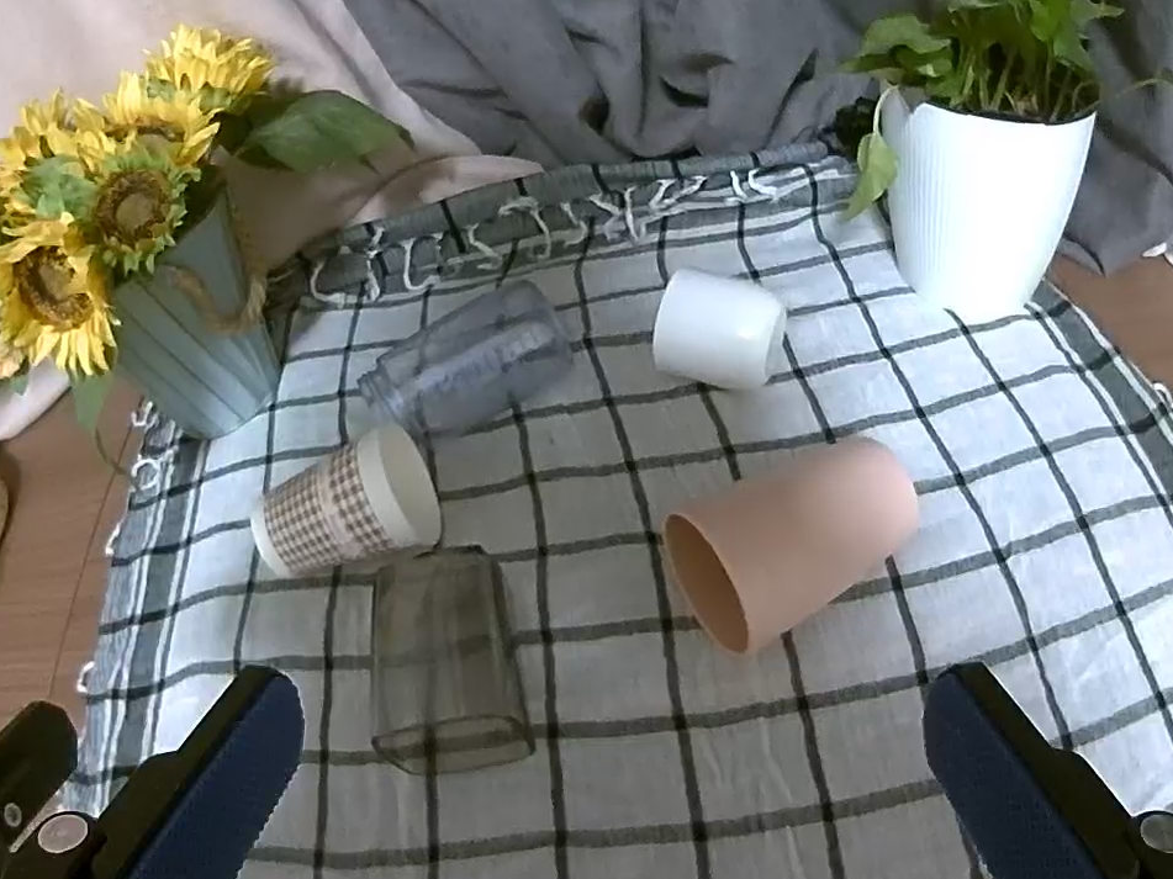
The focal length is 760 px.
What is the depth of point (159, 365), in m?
0.449
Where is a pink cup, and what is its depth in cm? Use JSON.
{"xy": [787, 545], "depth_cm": 31.4}
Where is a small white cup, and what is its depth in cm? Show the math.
Location: (717, 328)
Edge pixels: (656, 318), (783, 344)
Size in the image = √((783 − 656)² + (344 − 318)²) = 130 px
Actual size ≈ 7.5 cm
Distance from the camera = focal length × actual size ÷ size in the image = 760 × 7.5 ÷ 130 = 43.8 cm
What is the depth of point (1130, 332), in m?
0.448
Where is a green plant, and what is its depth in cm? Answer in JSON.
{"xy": [984, 197], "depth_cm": 39.5}
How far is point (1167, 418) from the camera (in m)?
0.376
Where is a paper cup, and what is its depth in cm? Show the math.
Location: (343, 502)
Edge pixels: (325, 458), (360, 563)
Size in the image = √((360 − 325)² + (563 − 458)²) = 111 px
Actual size ≈ 5.9 cm
Distance from the camera = focal length × actual size ÷ size in the image = 760 × 5.9 ÷ 111 = 40.4 cm
